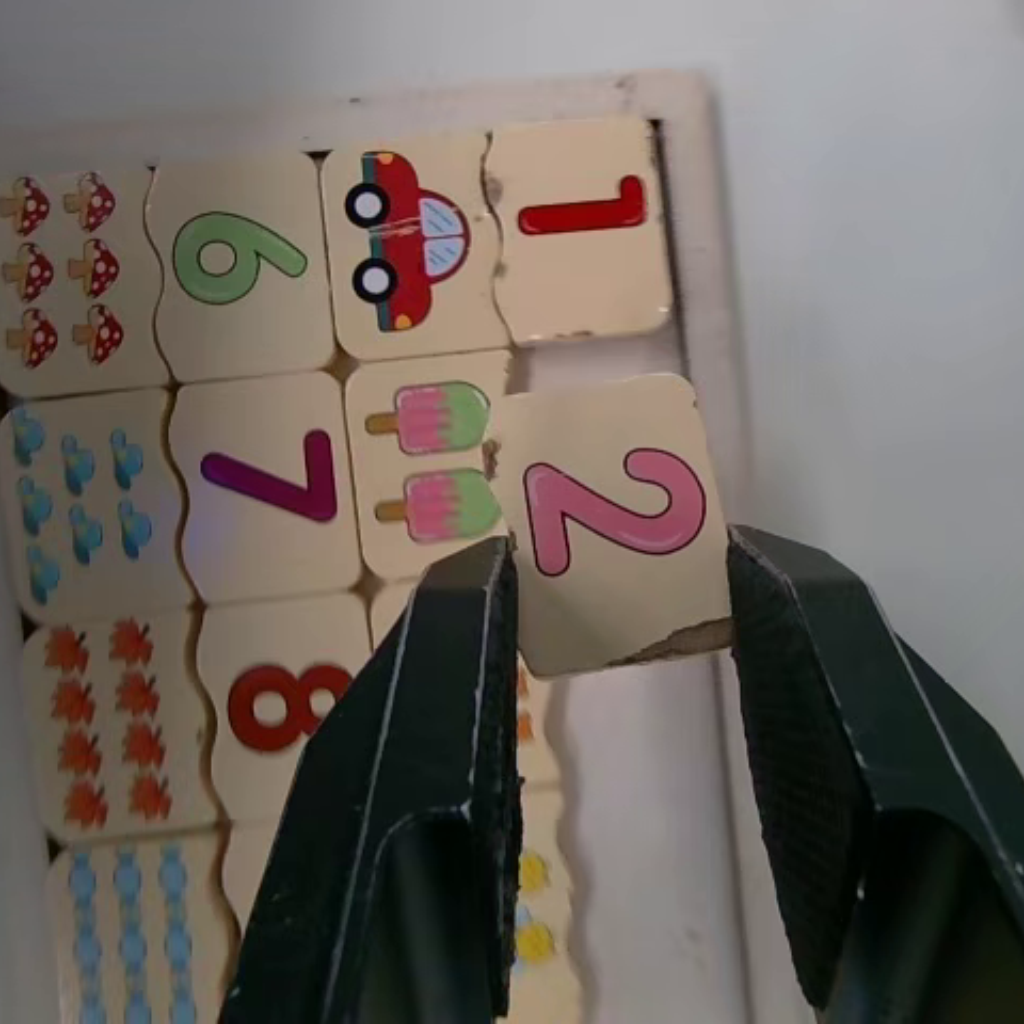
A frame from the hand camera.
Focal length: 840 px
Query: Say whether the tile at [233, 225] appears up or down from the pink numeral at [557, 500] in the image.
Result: up
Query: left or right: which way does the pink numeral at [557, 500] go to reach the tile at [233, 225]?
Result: left
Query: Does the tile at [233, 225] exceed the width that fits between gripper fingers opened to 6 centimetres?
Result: no
